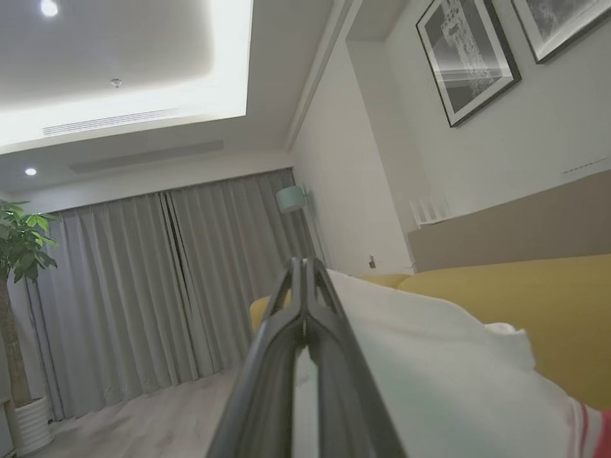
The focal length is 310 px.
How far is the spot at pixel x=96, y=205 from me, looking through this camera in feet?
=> 10.5 ft
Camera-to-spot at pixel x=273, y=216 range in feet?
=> 11.8 ft
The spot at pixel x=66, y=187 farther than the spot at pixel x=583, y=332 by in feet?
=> 8.1 ft
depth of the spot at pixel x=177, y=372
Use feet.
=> 10.0 ft
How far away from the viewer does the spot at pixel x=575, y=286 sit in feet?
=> 2.3 ft
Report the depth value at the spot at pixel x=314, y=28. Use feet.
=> 6.9 ft
